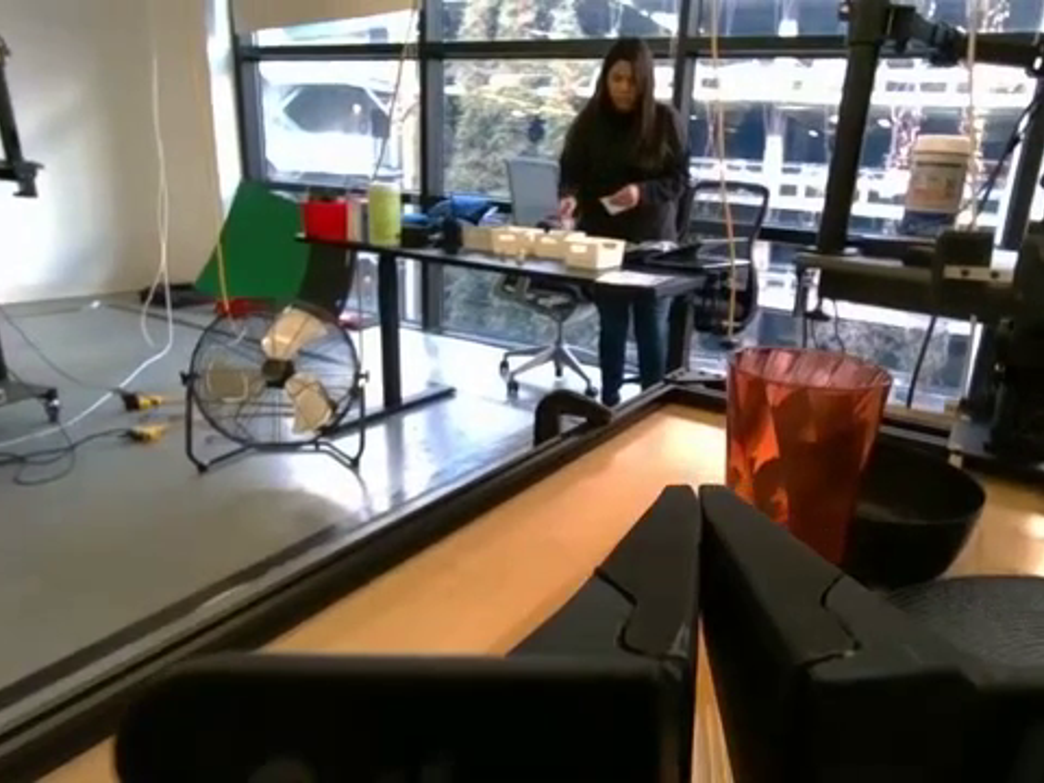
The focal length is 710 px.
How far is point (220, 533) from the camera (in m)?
2.129
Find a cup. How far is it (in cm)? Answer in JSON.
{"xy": [810, 394], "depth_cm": 36.2}
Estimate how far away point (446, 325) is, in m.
4.335
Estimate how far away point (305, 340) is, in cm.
274.5
